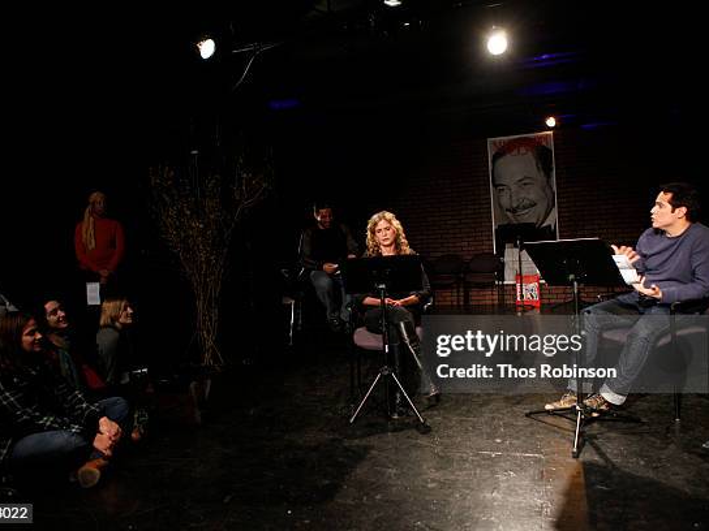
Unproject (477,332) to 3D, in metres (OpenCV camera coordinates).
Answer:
(1.34, 0.73, 5.87)

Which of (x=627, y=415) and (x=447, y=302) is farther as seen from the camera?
(x=447, y=302)

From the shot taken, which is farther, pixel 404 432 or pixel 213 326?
pixel 213 326

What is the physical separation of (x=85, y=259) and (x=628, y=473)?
4.23 meters

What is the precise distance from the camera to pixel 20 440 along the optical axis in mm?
2683

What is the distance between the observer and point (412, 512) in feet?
7.63

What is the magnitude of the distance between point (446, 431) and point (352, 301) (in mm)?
1177

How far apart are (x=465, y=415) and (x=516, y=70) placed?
5294 millimetres

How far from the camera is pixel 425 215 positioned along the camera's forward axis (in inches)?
338

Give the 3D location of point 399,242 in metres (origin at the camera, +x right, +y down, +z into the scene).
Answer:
(0.34, -0.17, 4.11)

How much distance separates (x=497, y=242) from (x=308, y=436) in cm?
557

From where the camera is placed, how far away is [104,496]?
2.64 m

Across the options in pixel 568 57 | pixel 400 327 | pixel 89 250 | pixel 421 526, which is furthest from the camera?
pixel 568 57

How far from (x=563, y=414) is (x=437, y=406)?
2.77ft

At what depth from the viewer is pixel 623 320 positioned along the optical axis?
3642mm

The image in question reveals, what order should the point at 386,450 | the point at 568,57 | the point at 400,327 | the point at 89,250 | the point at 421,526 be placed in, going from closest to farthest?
the point at 421,526 → the point at 386,450 → the point at 400,327 → the point at 89,250 → the point at 568,57

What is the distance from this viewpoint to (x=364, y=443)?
3.22 meters

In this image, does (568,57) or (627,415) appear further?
(568,57)

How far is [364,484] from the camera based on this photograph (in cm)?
263

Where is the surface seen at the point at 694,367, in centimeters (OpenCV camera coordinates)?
(257, 77, 410)

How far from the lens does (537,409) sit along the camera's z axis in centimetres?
368

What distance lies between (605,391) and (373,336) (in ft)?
5.13

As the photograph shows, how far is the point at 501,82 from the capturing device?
744 cm
